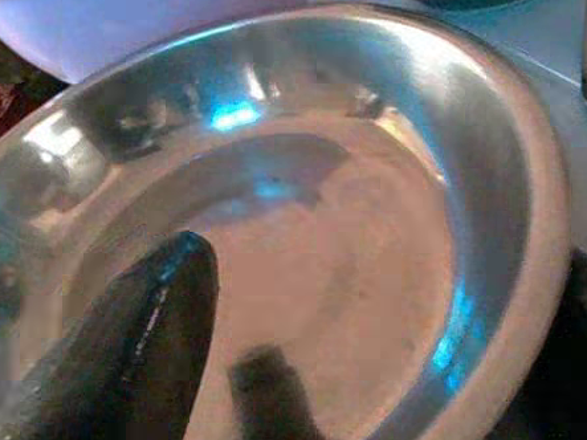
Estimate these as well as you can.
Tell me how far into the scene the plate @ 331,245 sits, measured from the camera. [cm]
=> 13.3
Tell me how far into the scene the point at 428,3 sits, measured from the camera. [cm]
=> 17.3
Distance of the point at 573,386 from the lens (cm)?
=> 7.0
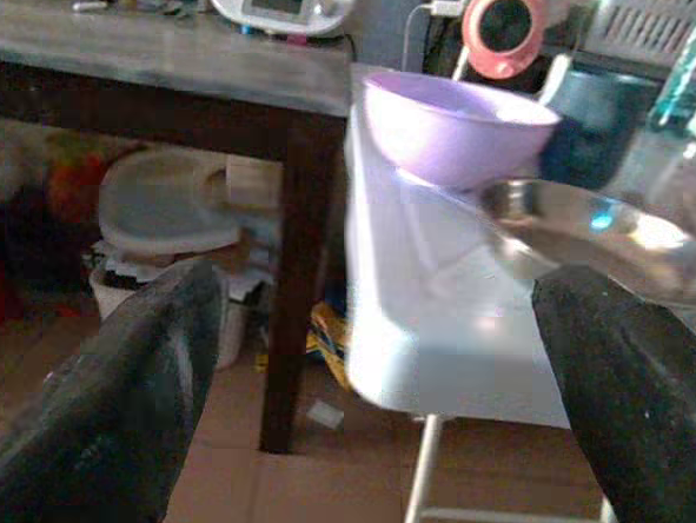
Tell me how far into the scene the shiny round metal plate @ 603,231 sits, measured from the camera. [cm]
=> 28.7
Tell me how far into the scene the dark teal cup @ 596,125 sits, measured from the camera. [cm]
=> 33.0
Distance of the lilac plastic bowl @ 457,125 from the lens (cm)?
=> 27.6
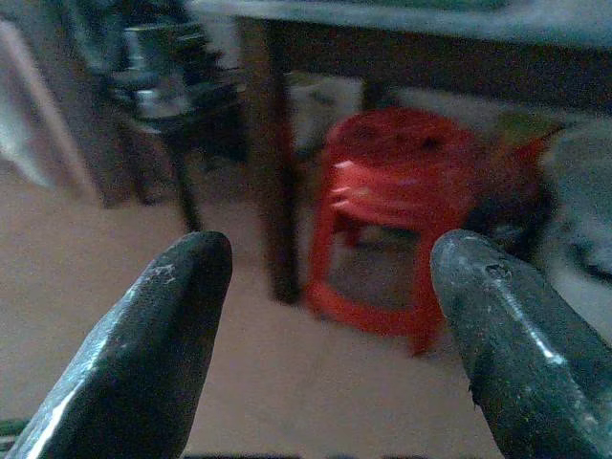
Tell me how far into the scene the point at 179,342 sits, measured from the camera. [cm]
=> 6.6
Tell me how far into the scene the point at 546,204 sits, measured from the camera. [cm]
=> 91.7
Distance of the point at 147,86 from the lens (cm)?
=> 84.4
